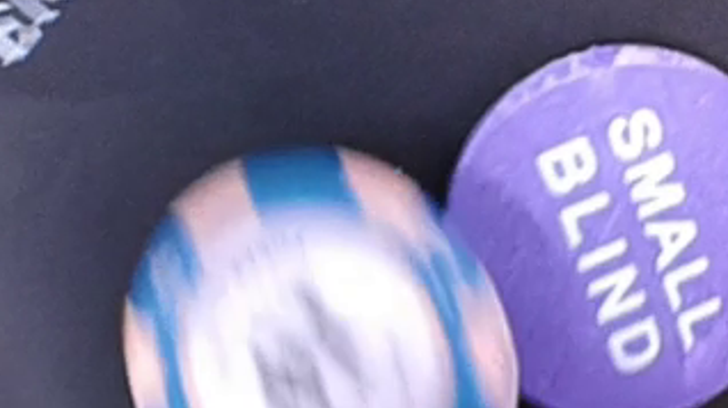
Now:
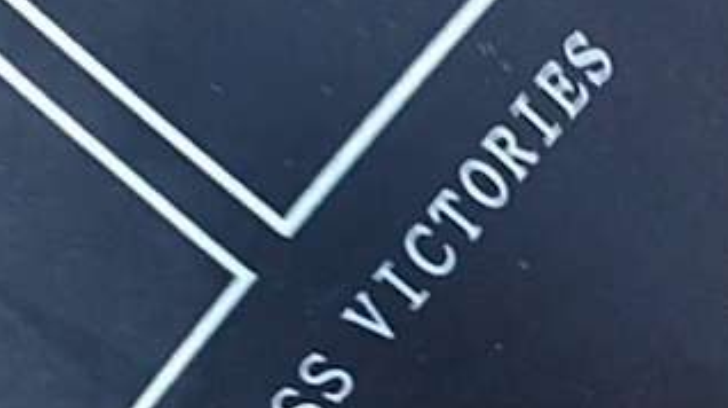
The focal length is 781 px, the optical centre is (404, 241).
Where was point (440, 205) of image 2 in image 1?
out of view
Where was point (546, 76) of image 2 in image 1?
out of view
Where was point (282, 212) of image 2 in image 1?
out of view
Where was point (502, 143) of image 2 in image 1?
out of view
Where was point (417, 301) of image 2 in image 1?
out of view
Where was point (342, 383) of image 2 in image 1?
out of view
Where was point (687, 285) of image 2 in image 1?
out of view
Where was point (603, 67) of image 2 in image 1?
out of view
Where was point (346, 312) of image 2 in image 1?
out of view
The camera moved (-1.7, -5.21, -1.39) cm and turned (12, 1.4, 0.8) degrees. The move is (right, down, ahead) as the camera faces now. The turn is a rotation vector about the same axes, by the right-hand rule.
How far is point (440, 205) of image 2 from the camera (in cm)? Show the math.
Match in image 1: out of view, so can't triangulate
Estimated depth ≈ 10.4 cm
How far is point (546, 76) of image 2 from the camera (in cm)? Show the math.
Match in image 1: out of view, so can't triangulate
Estimated depth ≈ 10.6 cm
